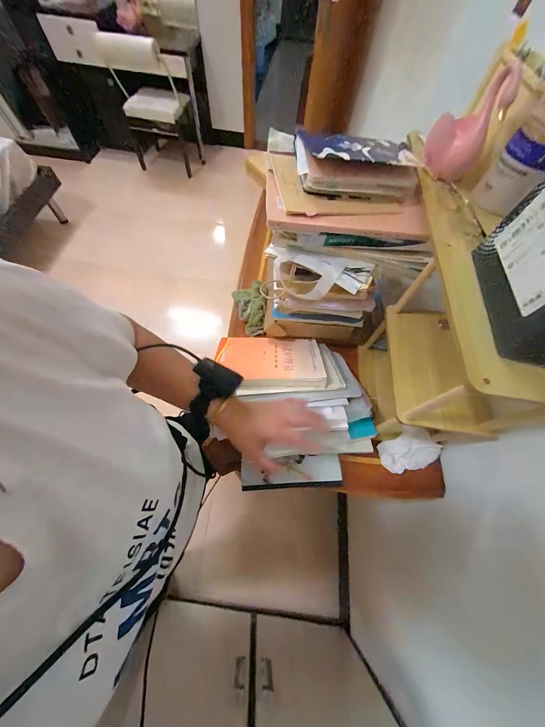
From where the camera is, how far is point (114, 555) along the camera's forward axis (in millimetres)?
205

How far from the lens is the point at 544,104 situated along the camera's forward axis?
325mm

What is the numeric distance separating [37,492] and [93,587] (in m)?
0.097

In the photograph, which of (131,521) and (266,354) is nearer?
(131,521)

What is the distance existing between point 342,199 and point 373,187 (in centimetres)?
5.1

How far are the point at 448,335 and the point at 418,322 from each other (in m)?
0.061

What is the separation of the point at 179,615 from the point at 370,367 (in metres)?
0.965

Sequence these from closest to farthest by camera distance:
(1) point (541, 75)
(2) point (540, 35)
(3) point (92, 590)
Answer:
(3) point (92, 590)
(1) point (541, 75)
(2) point (540, 35)

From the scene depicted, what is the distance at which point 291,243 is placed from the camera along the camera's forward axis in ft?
1.416

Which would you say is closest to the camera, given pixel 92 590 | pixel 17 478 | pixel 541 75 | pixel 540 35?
pixel 17 478

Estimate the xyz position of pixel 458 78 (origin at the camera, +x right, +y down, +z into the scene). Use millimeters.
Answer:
(792, -1211, 1022)

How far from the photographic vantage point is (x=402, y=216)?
0.427m

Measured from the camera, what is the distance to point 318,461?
483mm

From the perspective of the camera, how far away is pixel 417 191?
41.2cm

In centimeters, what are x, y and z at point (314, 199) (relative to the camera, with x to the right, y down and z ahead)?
(7.1, -27.6, 40.5)

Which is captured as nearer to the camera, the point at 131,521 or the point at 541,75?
the point at 131,521

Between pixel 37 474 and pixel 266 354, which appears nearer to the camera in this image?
pixel 37 474

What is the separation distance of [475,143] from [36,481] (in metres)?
0.691

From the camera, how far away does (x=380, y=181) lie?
0.399 metres

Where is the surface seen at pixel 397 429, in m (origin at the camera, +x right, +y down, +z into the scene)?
(0.272, 0.144, 0.524)

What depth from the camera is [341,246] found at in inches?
17.11

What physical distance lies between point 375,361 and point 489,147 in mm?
409

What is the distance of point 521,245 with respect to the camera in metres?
0.280
